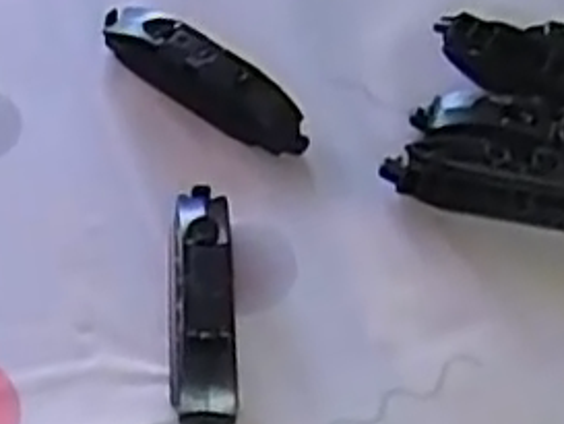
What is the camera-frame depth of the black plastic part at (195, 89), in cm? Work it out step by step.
Edges: (106, 14), (308, 144)
Real span parallel to the image plane ≈ 8.1 cm
Span in the image = √((308 − 106)² + (144 − 14)²) = 240 px
Focal length ≈ 1160 px
Depth = focal length × real span ÷ span in the image = 1160 × 8.1 ÷ 240 = 39.1 cm
